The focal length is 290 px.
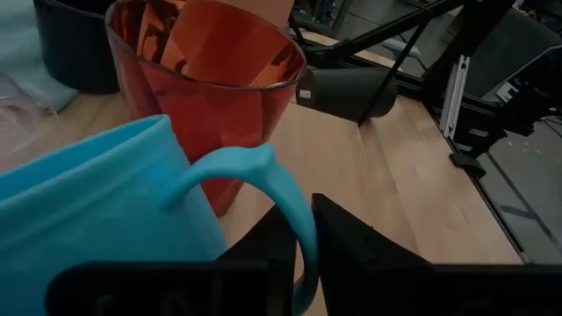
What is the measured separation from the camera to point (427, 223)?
327mm

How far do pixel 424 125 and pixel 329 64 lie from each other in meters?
0.206

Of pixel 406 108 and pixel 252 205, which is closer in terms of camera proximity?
pixel 252 205

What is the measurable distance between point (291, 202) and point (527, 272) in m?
0.053

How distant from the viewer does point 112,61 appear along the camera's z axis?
10.95 inches

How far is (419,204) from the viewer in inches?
13.69

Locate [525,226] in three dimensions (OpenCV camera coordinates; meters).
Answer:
(1.636, 0.446, 1.895)

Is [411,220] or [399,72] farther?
[399,72]

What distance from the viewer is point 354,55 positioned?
582 millimetres

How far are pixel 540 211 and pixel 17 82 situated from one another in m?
2.828

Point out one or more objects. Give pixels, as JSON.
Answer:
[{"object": "amber tumbler", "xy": [206, 97]}, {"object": "light-blue mug", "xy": [97, 211]}]

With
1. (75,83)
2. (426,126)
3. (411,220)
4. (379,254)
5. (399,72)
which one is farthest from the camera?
(399,72)

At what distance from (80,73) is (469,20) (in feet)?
1.921

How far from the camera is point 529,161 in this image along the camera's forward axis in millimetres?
2679

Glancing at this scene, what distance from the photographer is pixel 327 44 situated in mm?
620

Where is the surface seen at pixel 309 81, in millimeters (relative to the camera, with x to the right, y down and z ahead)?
(36, -108, 386)

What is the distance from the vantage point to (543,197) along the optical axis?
2.230 m

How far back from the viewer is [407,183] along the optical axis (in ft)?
1.211
